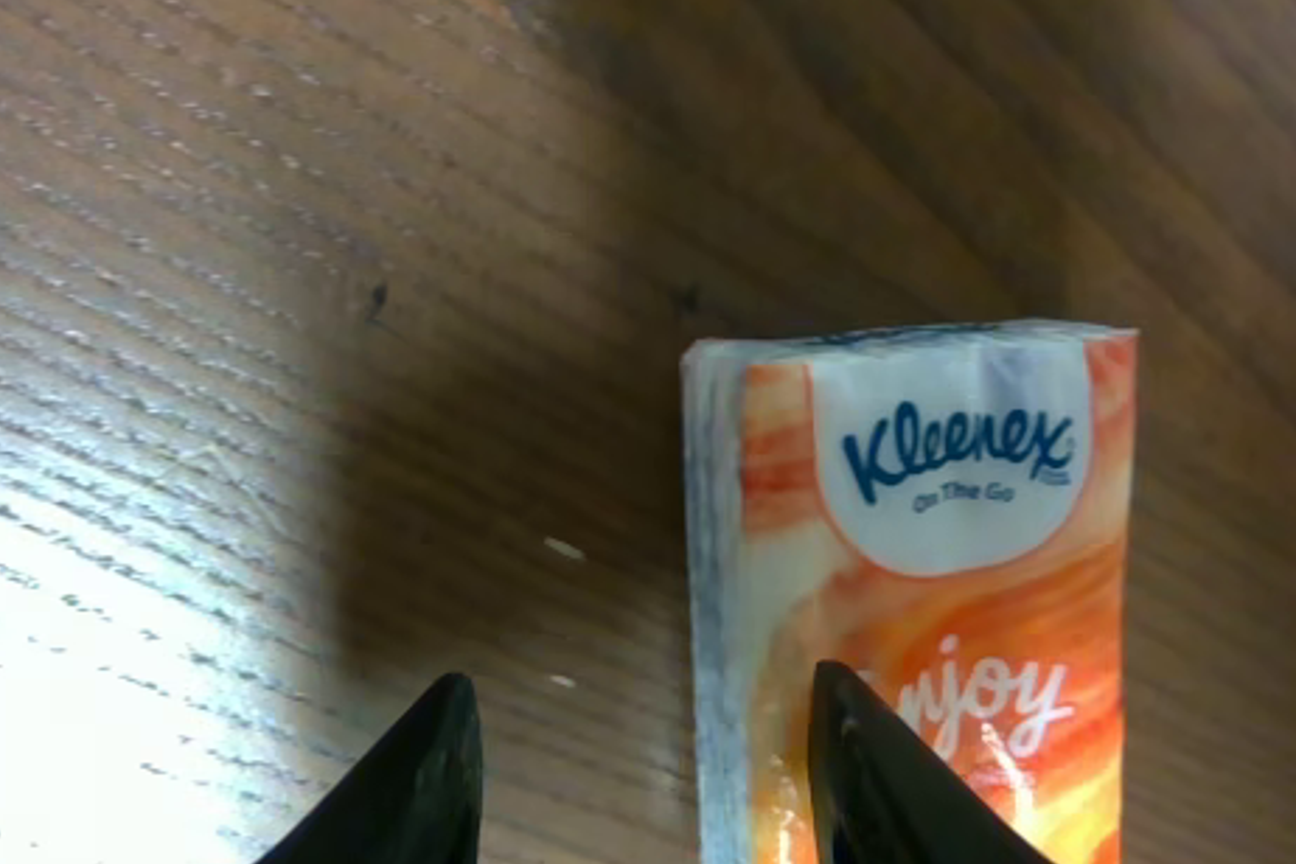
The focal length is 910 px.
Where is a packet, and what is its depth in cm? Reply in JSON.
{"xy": [910, 453], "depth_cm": 9.7}
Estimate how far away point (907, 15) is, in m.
0.120
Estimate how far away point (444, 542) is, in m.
0.112
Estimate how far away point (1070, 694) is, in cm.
10.7
